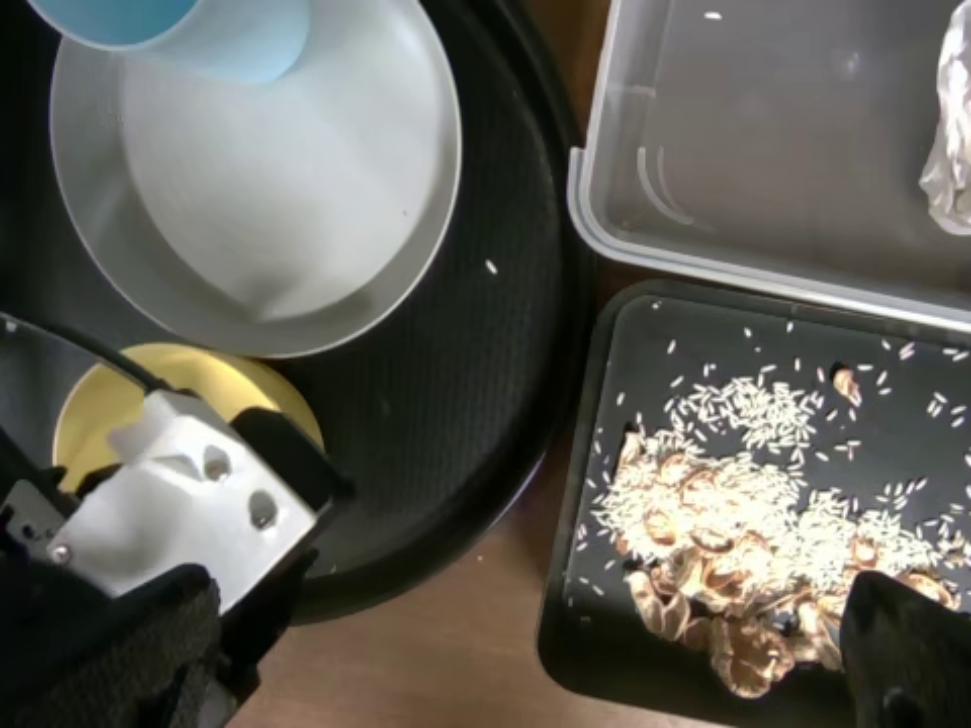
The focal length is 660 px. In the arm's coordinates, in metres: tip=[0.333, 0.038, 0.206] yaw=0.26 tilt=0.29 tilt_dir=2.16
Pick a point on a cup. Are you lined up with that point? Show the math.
Cup: at (229, 39)
Spot straight below the gripper: (573, 368)
Error right in the image ≈ -0.123 m
Error up in the image ≈ 0.127 m
Image right, in the arm's axes = (cos(yaw), sin(yaw)) = (cos(0.26), sin(0.26)) = (0.966, 0.257)
Image up, in the arm's axes = (-sin(yaw), cos(yaw)) = (-0.257, 0.966)
Move = error right × image right + error up × image up = -0.123 × (0.966, 0.257) + 0.127 × (-0.257, 0.966) = (-0.151, 0.091) m
Goal = tip + move = (0.333, 0.038) + (-0.151, 0.091) = (0.182, 0.129) m
Distance to move = √((-0.151)² + 0.091²) = 0.176 m
Lined up (within 0.02 m)? 0.176 ≥ 0.02, so no
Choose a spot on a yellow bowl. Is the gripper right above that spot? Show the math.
Yellow bowl: at (233, 383)
Spot straight below the gripper: (573, 368)
Error right in the image ≈ -0.150 m
Error up in the image ≈ -0.006 m
Image right, in the arm's axes = (cos(yaw), sin(yaw)) = (cos(0.26), sin(0.26)) = (0.966, 0.257)
Image up, in the arm's axes = (-sin(yaw), cos(yaw)) = (-0.257, 0.966)
Move = error right × image right + error up × image up = -0.150 × (0.966, 0.257) + (-0.006) × (-0.257, 0.966) = (-0.143, -0.044) m
Goal = tip + move = (0.333, 0.038) + (-0.143, -0.044) = (0.190, -0.006) m
Distance to move = √((-0.143)² + (-0.044)²) = 0.150 m
Lined up (within 0.02 m)? 0.150 ≥ 0.02, so no
